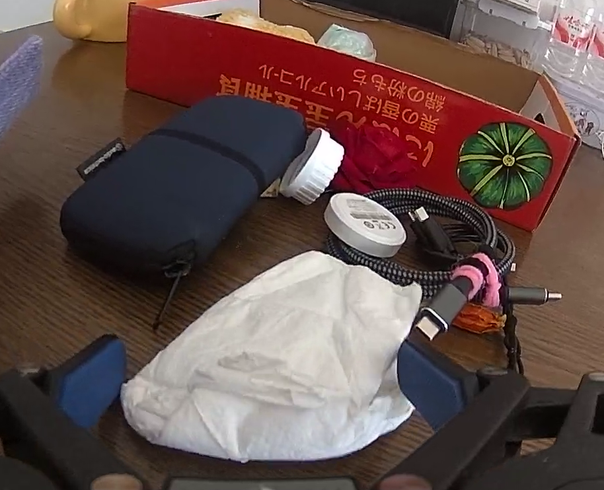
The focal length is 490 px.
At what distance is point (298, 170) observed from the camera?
247 mm

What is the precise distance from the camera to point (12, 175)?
236 mm

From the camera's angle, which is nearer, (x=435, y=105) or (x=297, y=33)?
(x=435, y=105)

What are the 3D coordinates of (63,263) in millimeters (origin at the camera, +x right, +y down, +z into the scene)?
(-102, 9, 193)

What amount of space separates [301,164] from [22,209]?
14.4 cm

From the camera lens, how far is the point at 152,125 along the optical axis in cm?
31.6

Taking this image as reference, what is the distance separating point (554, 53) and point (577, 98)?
3.82 inches

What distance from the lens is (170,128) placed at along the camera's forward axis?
0.24 metres

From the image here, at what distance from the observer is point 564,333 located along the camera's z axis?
0.739ft

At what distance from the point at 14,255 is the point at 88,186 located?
1.81 inches

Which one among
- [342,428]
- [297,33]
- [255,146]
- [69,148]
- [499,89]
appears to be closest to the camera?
[342,428]

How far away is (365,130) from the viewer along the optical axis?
276mm

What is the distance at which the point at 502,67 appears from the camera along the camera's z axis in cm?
45.2

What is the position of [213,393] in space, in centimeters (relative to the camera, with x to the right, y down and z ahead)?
(-2.3, 3.9, 12.3)

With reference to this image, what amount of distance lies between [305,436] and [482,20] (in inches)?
22.80

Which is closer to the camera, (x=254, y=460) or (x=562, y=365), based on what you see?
(x=254, y=460)

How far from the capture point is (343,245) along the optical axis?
22.5 cm

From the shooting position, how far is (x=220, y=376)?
0.403 feet

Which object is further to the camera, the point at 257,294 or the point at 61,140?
the point at 61,140

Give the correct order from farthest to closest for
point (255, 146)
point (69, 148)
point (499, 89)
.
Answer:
1. point (499, 89)
2. point (69, 148)
3. point (255, 146)

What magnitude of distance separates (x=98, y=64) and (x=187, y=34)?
0.484ft

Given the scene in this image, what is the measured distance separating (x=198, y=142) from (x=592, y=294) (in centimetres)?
24.3

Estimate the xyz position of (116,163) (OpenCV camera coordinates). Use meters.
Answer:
(-0.084, -0.037, 0.212)
